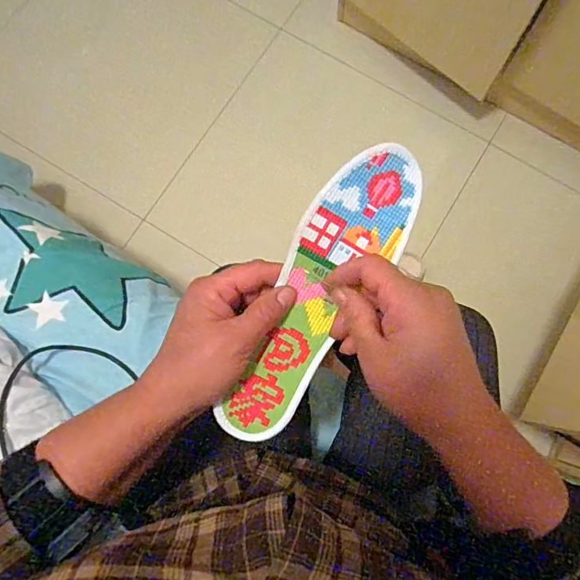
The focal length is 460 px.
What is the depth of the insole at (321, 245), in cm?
30.3
